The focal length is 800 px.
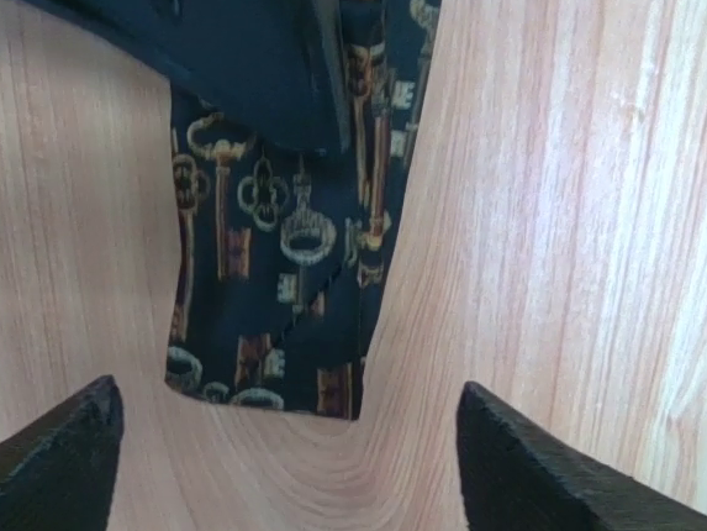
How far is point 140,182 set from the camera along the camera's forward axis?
167mm

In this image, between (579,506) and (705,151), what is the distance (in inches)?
4.17

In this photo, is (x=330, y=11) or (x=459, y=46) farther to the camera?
(x=459, y=46)

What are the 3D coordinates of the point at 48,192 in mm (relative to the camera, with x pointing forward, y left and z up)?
(167, 65, 16)

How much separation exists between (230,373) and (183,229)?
0.031 metres

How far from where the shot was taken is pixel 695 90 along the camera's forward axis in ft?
0.549

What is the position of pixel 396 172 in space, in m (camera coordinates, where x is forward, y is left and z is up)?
(0.162, -0.008, 0.018)

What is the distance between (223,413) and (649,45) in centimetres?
11.9

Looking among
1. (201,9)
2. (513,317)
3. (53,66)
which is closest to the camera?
(201,9)

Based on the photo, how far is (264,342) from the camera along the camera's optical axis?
161 millimetres

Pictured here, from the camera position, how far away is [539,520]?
9.9 centimetres

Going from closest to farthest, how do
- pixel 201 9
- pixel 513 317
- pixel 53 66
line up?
pixel 201 9 → pixel 53 66 → pixel 513 317

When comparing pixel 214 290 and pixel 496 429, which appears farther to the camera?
pixel 214 290

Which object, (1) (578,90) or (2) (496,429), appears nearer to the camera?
(2) (496,429)

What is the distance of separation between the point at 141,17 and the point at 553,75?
0.280ft

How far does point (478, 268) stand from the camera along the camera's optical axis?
176 millimetres

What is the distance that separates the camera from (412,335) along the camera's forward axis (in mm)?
180

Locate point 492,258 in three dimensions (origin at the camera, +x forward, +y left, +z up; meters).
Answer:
(0.176, -0.030, 0.001)

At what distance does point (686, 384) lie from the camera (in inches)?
7.36

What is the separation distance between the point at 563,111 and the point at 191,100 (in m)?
0.075

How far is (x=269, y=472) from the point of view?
189 millimetres

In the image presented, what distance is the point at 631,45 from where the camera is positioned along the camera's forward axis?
164mm

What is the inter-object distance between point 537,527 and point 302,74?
0.074m
